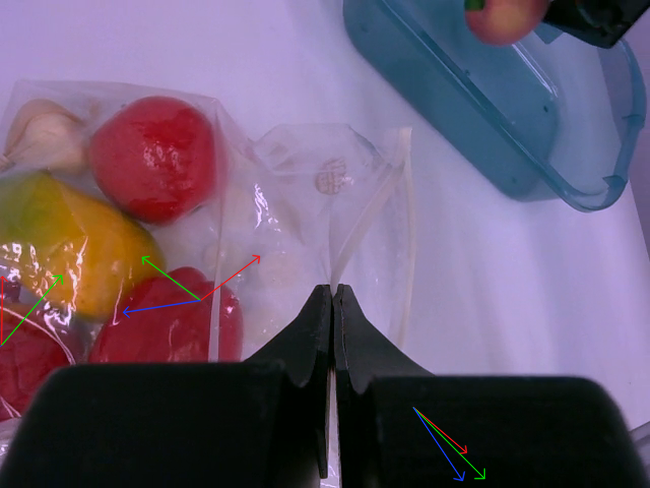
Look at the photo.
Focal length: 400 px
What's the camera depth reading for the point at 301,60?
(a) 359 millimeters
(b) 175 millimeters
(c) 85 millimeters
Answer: (a) 359 millimeters
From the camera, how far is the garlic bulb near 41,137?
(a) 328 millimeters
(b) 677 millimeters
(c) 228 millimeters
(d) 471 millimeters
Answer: (c) 228 millimeters
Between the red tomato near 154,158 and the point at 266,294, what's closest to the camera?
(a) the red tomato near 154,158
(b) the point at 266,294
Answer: (a) the red tomato near 154,158
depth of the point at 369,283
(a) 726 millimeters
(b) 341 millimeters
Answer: (b) 341 millimeters
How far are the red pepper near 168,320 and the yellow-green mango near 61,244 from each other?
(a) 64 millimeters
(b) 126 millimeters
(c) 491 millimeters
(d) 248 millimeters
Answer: (a) 64 millimeters
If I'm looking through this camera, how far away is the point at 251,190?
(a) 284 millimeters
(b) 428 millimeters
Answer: (a) 284 millimeters
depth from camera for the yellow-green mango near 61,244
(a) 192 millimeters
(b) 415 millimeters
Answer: (a) 192 millimeters
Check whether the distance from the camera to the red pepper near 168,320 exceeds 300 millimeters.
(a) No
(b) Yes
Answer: (a) No
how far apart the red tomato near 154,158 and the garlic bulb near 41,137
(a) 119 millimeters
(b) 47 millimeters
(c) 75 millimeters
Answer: (c) 75 millimeters
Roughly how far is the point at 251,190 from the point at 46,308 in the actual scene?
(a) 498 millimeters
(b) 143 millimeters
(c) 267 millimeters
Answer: (b) 143 millimeters
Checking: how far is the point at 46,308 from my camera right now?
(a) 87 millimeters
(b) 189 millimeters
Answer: (b) 189 millimeters
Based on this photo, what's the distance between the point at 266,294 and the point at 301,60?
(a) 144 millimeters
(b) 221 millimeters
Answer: (b) 221 millimeters
